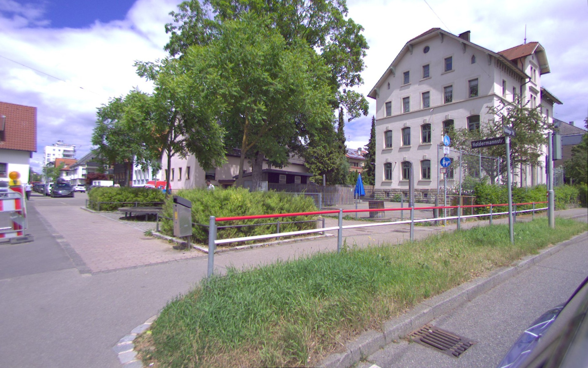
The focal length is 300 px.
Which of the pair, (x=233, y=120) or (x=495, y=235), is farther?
(x=233, y=120)

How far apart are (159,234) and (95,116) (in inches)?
433

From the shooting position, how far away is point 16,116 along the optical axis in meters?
32.8

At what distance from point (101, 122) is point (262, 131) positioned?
443 inches

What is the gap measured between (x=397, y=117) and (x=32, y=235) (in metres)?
34.7

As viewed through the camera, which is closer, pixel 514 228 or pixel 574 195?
pixel 514 228

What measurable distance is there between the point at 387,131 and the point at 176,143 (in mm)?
29938

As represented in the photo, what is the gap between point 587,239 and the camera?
30.8 feet

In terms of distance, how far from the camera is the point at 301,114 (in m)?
9.11

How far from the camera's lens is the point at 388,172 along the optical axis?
3713 cm

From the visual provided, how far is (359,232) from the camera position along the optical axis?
32.2 ft

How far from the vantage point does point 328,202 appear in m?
26.1

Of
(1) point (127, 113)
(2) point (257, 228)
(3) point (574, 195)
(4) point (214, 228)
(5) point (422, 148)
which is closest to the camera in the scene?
(4) point (214, 228)

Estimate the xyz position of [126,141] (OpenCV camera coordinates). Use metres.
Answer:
(-8.75, -2.01, 16.21)

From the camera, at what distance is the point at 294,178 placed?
2902 cm

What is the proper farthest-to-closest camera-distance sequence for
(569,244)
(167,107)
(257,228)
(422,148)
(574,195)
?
(422,148) > (574,195) > (167,107) > (569,244) > (257,228)

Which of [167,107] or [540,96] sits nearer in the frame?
[167,107]

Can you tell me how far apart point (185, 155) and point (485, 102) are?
27320 millimetres

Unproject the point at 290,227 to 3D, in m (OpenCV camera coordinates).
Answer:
(0.00, 1.19, 8.09)

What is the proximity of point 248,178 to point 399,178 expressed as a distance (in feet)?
58.7

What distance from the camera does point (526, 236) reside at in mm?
7701

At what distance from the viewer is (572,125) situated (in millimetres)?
56381

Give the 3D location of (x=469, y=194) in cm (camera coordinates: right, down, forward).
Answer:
(893, 67, 1513)
